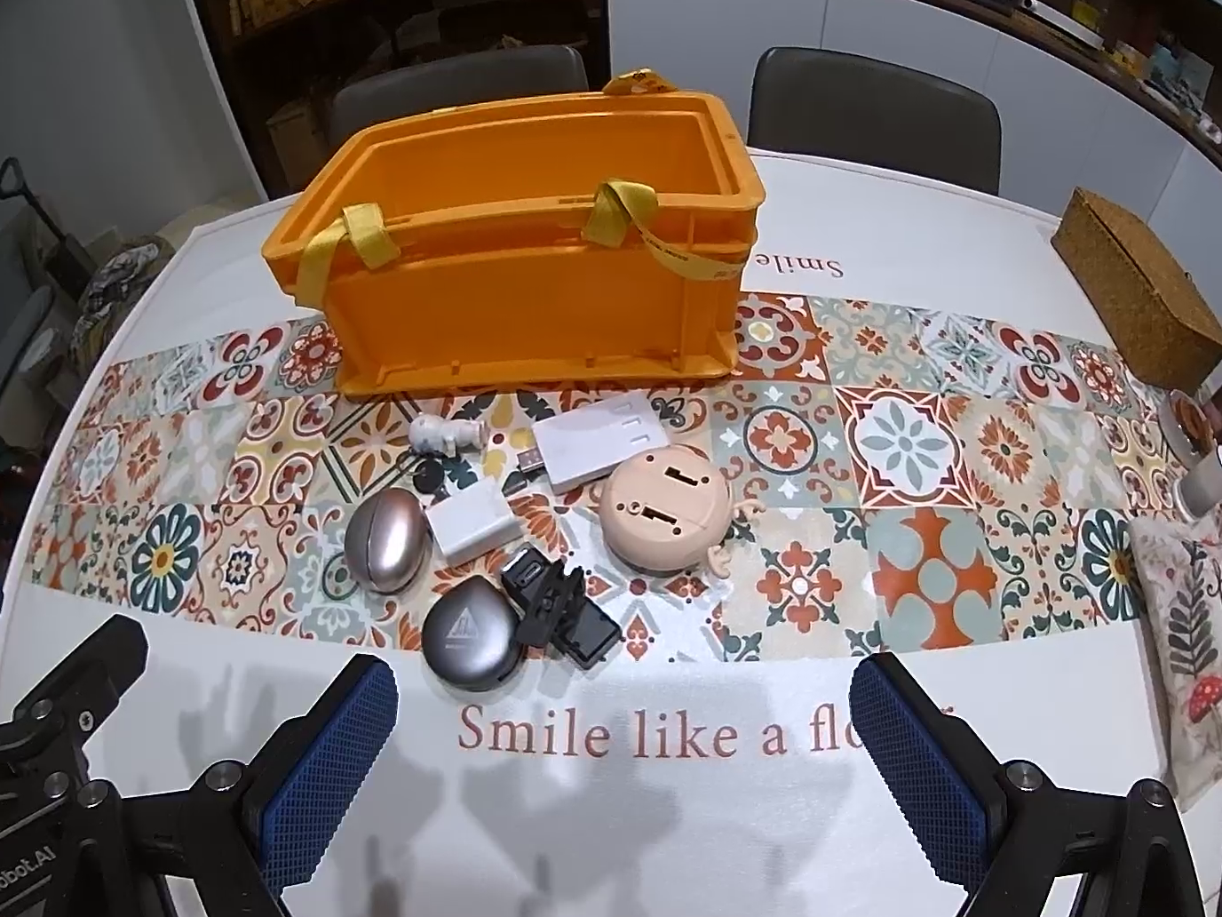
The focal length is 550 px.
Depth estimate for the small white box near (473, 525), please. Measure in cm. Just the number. 30
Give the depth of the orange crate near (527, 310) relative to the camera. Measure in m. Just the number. 0.32
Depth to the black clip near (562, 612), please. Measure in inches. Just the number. 10
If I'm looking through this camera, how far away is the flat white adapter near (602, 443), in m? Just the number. 0.33
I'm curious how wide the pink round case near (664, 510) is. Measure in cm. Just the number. 7
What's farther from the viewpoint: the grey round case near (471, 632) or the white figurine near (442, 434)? white figurine
